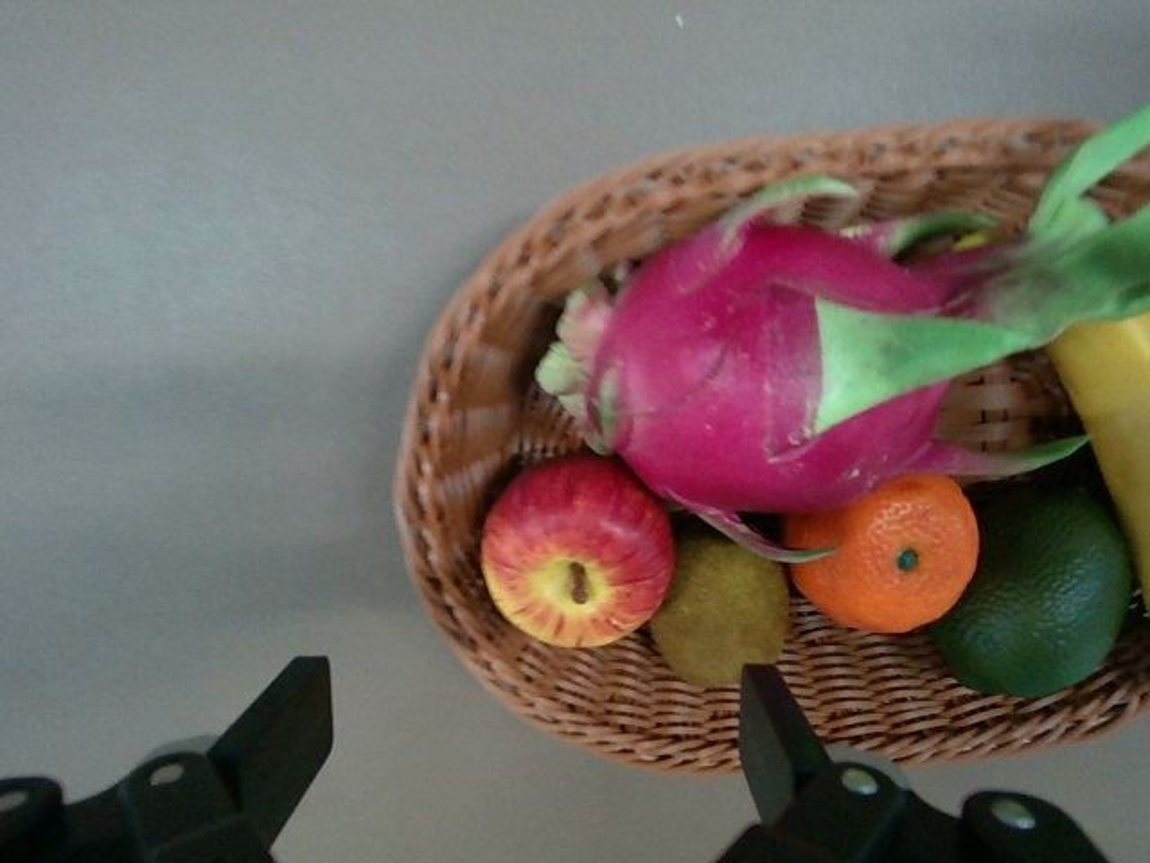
1. Grasp planning: width of the apple seen at (577, 552)?
2.7 in.
2. What's the distance to the brownish-green fruit seen at (1032, 628) from the camera position?
10.1 in.
3. Need the closer of the wicker basket seen at (881, 693) and the apple seen at (577, 552) to the camera.
The apple.
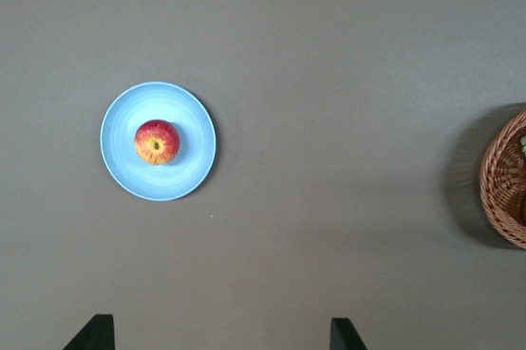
4. Grasp planning: width of the blue plate seen at (149, 101)?
7.9 in.
5. What's the distance to the wicker basket seen at (507, 176) from the camera position?
23.5 in.
